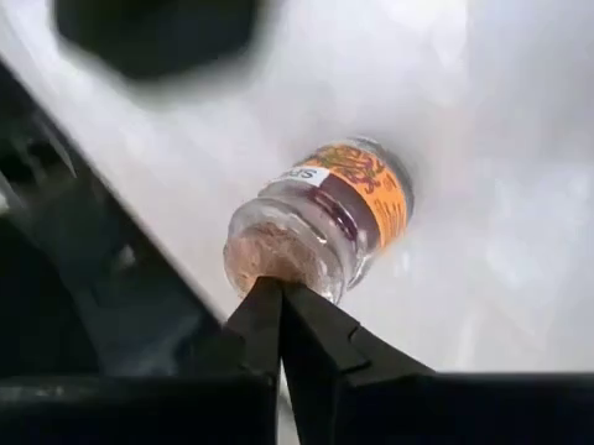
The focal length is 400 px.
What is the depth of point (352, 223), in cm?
12.4
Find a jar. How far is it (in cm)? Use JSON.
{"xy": [323, 221], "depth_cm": 11.8}
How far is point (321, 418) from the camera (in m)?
0.068
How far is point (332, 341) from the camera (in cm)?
6.8
